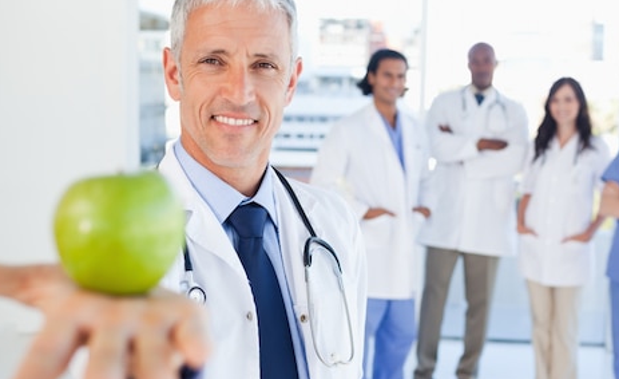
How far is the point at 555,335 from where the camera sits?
3508 mm

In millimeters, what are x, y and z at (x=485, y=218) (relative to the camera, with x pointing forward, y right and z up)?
(3803, 807, -134)

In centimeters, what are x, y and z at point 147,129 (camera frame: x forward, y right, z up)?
(496, -96, 36)

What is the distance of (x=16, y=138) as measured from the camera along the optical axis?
15.8 ft

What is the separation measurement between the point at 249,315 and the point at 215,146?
9.2 inches

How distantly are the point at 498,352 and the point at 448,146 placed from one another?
55.9 inches

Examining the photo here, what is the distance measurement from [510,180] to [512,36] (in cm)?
113

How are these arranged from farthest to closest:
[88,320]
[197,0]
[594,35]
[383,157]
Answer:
[594,35], [383,157], [197,0], [88,320]

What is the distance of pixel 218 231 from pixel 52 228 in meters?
0.65

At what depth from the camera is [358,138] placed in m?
3.45

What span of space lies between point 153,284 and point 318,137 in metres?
4.30

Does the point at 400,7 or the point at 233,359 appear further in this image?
the point at 400,7

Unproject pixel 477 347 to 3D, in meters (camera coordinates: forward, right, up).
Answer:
(3.90, 0.79, -0.74)

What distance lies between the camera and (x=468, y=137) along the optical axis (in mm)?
3796

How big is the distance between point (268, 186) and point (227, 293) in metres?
0.20

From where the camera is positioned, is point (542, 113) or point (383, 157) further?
point (542, 113)

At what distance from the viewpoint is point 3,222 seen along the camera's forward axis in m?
4.86

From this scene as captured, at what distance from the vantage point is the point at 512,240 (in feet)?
12.6

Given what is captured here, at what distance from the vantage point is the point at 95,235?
1.59 ft

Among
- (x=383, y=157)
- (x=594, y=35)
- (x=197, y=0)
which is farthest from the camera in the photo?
(x=594, y=35)

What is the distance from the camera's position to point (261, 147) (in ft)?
3.85

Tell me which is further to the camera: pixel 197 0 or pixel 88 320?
pixel 197 0

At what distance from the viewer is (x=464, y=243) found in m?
3.81
